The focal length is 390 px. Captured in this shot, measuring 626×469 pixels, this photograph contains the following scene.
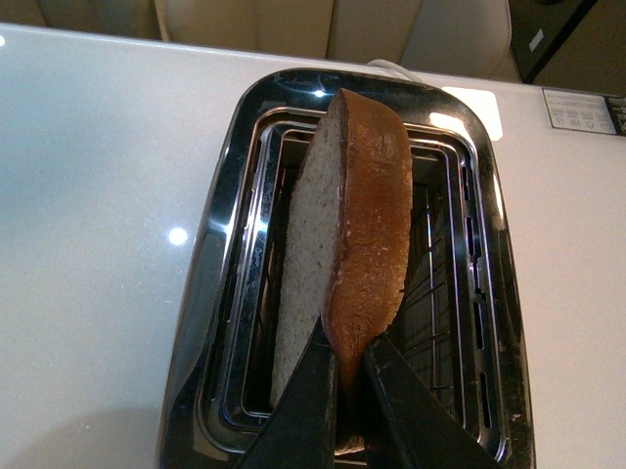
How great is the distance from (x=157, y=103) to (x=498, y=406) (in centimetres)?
45.7

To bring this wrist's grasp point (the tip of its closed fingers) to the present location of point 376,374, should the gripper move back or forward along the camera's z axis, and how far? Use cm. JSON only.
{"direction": "back", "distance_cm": 2.6}

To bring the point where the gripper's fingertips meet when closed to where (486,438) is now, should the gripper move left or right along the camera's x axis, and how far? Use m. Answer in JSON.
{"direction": "right", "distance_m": 0.061}

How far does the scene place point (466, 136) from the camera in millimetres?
221

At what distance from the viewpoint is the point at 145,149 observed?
426 mm

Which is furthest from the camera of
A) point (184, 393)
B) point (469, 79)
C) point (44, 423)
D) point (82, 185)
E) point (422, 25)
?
point (422, 25)

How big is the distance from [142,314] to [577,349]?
16.46 inches

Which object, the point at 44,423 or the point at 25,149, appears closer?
the point at 44,423

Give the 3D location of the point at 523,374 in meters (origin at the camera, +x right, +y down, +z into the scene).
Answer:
(0.091, 0.059, 0.166)

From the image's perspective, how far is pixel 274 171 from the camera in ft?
0.664

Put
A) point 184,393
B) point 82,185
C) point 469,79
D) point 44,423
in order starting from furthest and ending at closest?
1. point 469,79
2. point 82,185
3. point 44,423
4. point 184,393

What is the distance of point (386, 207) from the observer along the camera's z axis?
0.088 metres

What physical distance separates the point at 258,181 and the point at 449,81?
1.406 ft

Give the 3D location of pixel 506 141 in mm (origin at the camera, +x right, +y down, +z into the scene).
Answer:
(242, -123, 484)

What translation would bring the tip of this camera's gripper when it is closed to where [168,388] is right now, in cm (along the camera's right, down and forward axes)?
(-6.5, 3.6, 5.2)

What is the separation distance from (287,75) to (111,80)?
34.1cm

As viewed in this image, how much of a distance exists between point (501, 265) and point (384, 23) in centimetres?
56.9

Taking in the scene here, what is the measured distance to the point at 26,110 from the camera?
1.417 feet

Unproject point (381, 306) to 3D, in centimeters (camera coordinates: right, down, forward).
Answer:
(1.5, 1.4, 8.3)

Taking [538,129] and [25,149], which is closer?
[25,149]

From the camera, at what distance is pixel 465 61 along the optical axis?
590mm

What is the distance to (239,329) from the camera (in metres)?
0.164

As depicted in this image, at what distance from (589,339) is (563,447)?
0.110 m

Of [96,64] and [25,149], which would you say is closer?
[25,149]

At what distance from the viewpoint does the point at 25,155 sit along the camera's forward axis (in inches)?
16.04

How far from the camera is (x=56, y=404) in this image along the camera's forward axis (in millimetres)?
314

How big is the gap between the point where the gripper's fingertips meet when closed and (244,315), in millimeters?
77
